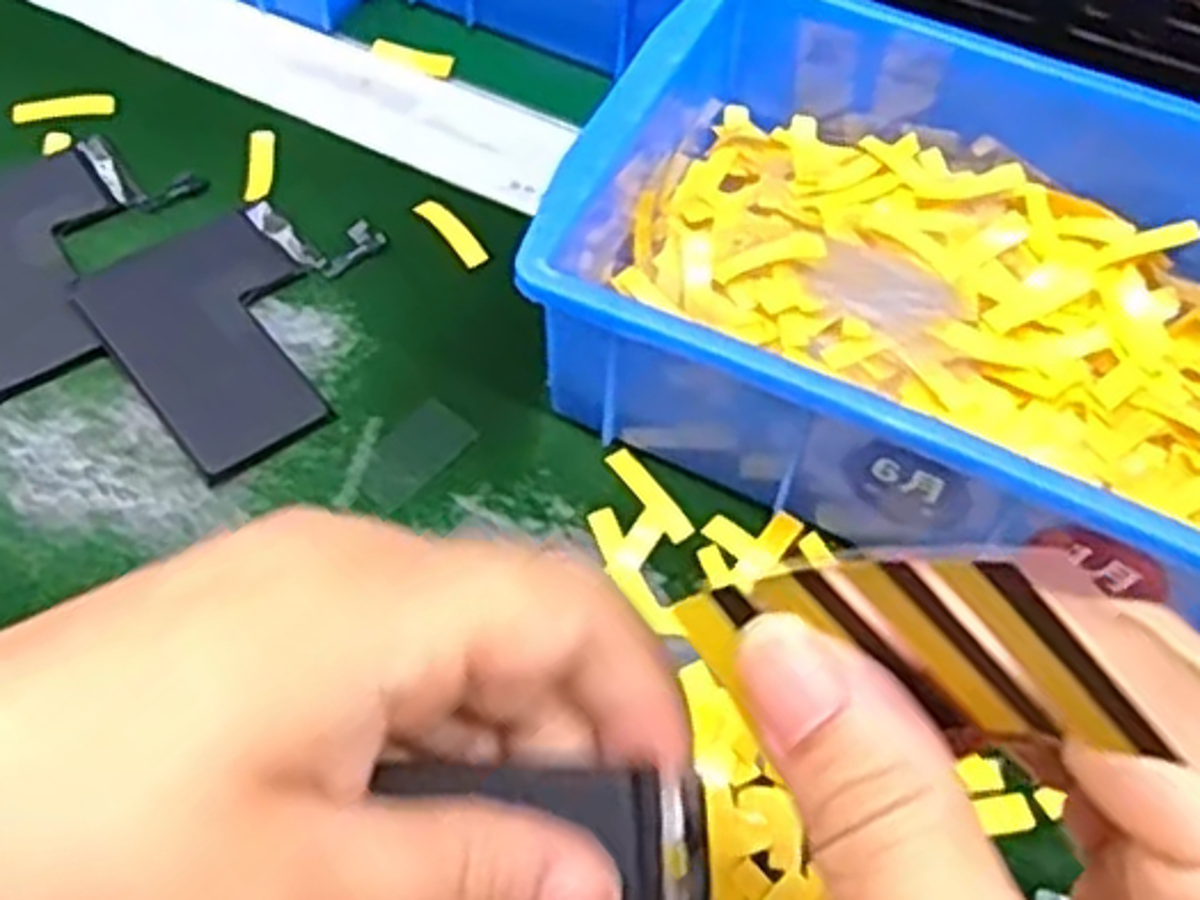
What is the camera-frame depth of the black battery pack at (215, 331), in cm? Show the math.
Edge pixels: (132, 383), (382, 237)
Real size across the line of sight ≈ 8.0 cm
Apparent size = √((382 − 132)² + (383 − 237)²) = 290 px
Focal length ≈ 1290 px
Distance from the camera = focal length × real size ÷ apparent size = 1290 × 8.0 ÷ 290 = 35.6 cm
